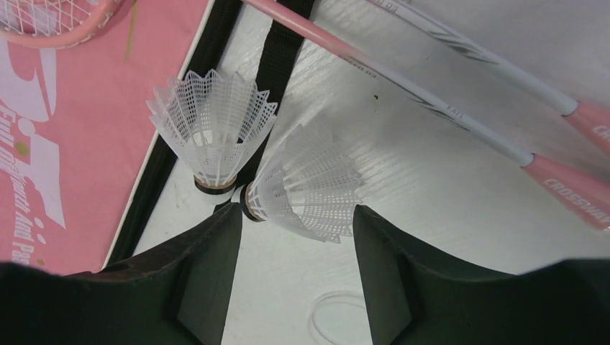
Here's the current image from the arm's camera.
1. How far should you strafe to line up with the white shuttlecock at (212,118)?
Left by 52 millimetres.
2. Estimate the distance from the fingertips to the pink cover at (77,129).
170 millimetres.
3. Along the approach vector, what's the offset from the TCP to the white shuttlecock at (212,118)?
67 millimetres.
4. Give the lateral move that would center the gripper on the black strap at (285,41).
Left by 6 millimetres.
